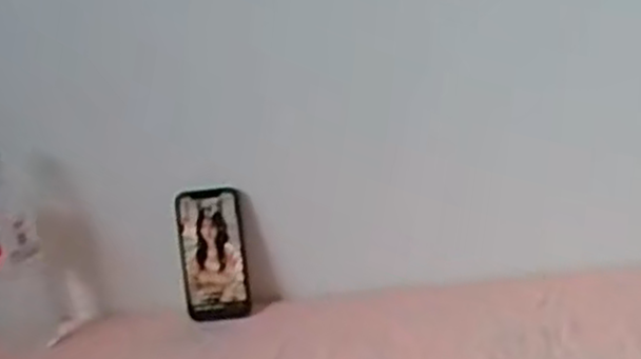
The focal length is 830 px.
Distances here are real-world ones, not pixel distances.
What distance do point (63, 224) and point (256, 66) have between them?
27.4cm

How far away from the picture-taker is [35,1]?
90.3cm

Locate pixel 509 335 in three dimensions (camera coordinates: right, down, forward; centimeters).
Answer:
(18.6, 15.3, 79.8)

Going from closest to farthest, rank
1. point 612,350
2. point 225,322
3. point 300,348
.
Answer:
point 612,350 → point 300,348 → point 225,322

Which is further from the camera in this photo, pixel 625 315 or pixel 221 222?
pixel 221 222

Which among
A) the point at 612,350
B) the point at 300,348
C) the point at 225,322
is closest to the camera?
the point at 612,350

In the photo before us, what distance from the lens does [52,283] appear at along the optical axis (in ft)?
3.091

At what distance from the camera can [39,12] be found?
906mm

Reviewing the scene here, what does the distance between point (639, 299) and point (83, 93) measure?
64.2 centimetres

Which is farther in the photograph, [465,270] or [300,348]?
[465,270]

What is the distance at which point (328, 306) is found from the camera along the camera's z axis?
2.986ft

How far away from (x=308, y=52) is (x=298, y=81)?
0.036 metres

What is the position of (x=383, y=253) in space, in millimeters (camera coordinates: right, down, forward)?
(76, 89, 989)

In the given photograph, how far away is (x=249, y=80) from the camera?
0.958 m

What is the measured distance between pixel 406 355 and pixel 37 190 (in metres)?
0.427

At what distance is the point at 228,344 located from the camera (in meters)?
0.874

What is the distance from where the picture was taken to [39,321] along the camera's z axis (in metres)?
0.959

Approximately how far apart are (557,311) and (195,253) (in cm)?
39.5

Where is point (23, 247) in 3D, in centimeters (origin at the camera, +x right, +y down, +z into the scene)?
(-30.8, 7.2, 89.5)

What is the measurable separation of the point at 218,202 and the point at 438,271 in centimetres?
28.0

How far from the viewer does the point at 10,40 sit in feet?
2.956

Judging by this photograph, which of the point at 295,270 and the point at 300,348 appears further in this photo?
the point at 295,270

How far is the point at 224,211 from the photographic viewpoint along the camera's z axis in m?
0.921
